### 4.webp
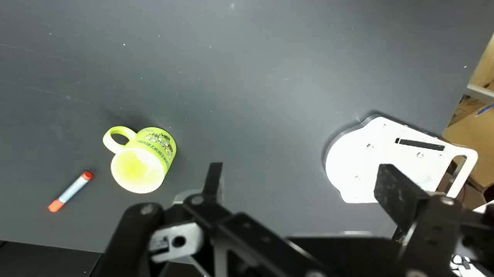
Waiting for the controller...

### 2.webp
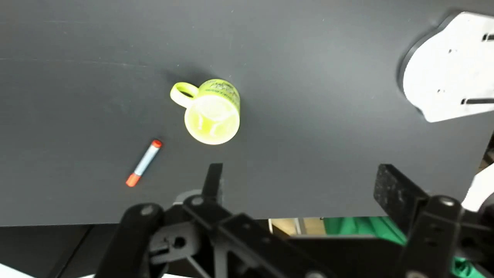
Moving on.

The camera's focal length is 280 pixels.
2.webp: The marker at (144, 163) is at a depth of 57.8 centimeters.
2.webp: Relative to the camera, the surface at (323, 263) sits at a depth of 8.4 centimeters.
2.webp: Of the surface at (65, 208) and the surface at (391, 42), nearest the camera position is the surface at (391, 42).
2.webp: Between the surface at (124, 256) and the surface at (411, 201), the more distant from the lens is the surface at (411, 201).
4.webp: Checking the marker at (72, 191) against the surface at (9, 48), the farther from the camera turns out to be the marker at (72, 191).
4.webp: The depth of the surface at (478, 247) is 11.3 centimeters.
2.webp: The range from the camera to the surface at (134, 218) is 10.2 centimeters.
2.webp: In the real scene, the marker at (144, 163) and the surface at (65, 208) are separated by 26.0 centimeters, point to point.
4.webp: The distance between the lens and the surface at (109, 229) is 64.2 centimeters.
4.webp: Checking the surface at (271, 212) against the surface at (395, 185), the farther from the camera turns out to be the surface at (271, 212).
